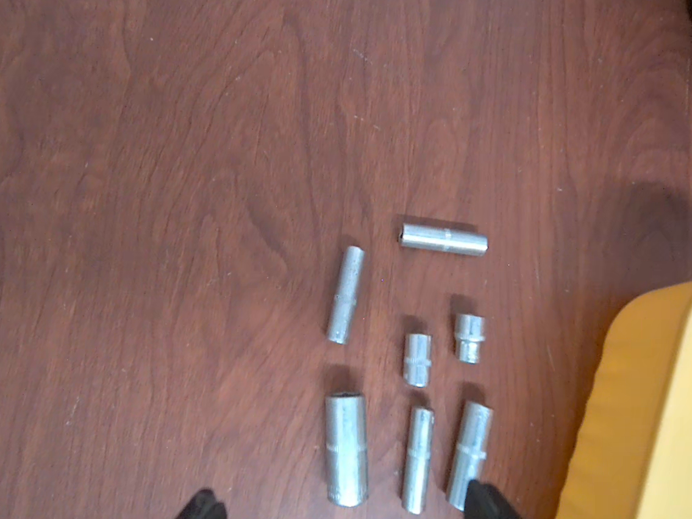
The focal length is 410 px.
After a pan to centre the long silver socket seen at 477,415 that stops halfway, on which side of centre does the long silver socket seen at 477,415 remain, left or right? right
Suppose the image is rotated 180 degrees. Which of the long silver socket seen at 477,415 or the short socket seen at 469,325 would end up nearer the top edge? the long silver socket
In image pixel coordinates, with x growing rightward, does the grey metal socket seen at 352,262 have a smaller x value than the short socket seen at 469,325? yes
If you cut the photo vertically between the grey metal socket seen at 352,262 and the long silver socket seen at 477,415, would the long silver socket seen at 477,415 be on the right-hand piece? yes
